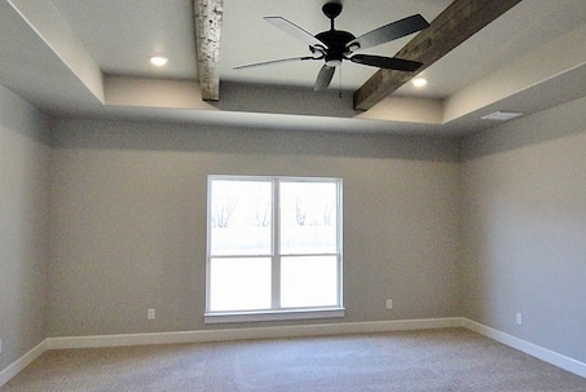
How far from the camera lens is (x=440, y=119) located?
16.4 ft

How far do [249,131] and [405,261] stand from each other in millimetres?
2686

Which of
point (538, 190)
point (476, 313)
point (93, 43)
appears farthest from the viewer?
point (476, 313)

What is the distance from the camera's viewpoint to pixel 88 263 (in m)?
4.76

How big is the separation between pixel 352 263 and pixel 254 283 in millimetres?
1305

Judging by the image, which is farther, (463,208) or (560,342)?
(463,208)

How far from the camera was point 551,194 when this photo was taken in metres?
4.23

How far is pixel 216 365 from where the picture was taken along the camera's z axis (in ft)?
13.3

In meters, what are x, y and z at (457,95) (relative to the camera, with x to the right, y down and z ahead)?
(1.86, -1.13, 4.70)

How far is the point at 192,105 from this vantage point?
4.43m

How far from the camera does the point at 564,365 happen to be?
392 centimetres

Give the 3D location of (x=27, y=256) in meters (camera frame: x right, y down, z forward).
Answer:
(-2.63, 0.61, 4.16)

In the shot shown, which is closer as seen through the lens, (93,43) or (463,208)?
(93,43)

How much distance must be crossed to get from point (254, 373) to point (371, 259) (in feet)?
7.52

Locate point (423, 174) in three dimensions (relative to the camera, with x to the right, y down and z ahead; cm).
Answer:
(179, -29, 566)

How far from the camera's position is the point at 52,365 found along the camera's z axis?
406 centimetres

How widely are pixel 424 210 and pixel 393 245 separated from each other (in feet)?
2.16

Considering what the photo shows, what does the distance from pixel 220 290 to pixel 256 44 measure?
9.72 feet

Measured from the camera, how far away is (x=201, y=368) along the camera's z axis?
398cm

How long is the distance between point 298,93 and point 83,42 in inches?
84.1

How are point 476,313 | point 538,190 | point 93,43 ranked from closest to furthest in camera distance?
point 93,43 < point 538,190 < point 476,313

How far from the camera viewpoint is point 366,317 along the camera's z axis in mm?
5376
